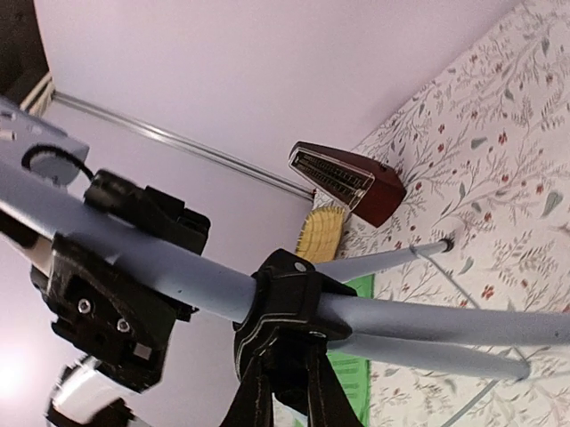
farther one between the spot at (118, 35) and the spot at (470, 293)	the spot at (118, 35)
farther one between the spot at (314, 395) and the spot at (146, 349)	the spot at (146, 349)
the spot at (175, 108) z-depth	30 inches
